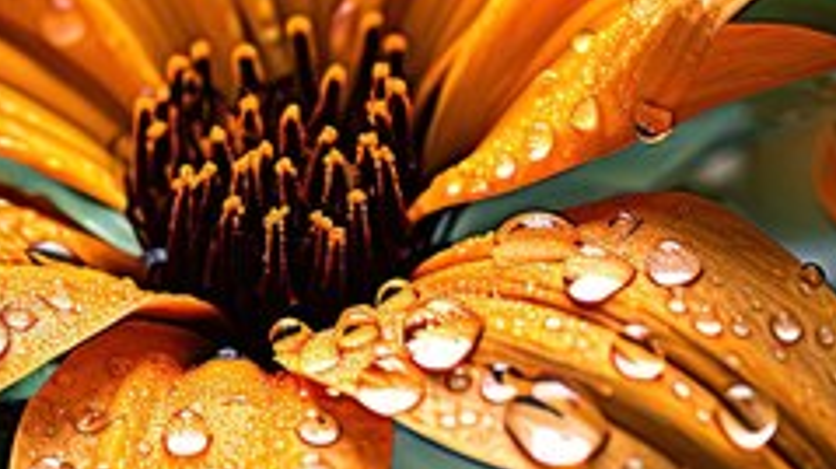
Prompt: Say which is more distant from the camera: the spot at pixel (809, 316) or the flower center at (278, 180). Return JSON.
Response: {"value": "flower center at (278, 180)"}

Prompt: Estimate the camera's range to the spot at pixel (673, 372). Give it in centimetres. Return JSON.
Response: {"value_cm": 17.4}

Prompt: 11 centimetres: is the spot at pixel (592, 113) farther than that from the camera? Return JSON.
Response: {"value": true}

